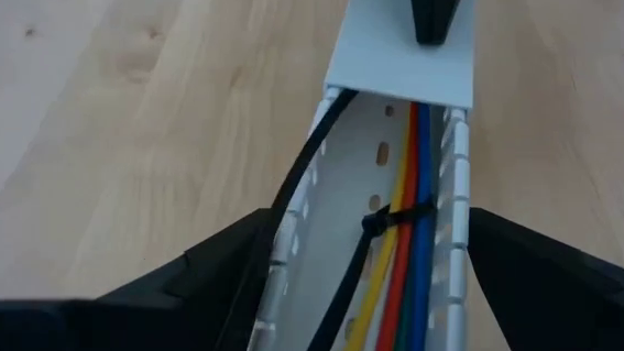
How far the fingers are from the ziptie at (397,220)? A rough figure will do.
I estimate 26 millimetres.

The channel at (367,171) — how far ahead of the fingertips along the approach axis? A rough figure will do.
Around 47 millimetres forward.

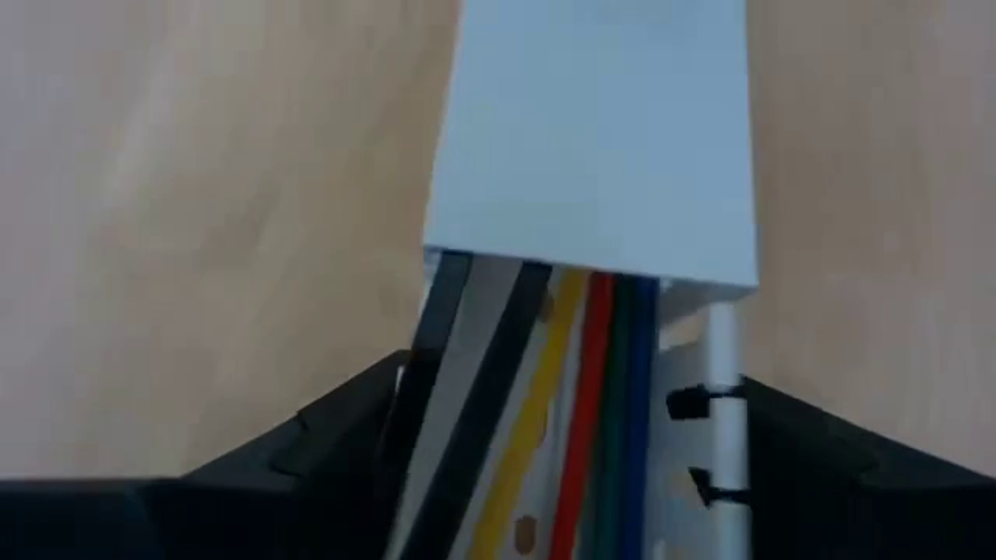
How far the fingers are from the plain white cover at (599,140)? A rough figure will do.
I estimate 51 millimetres.

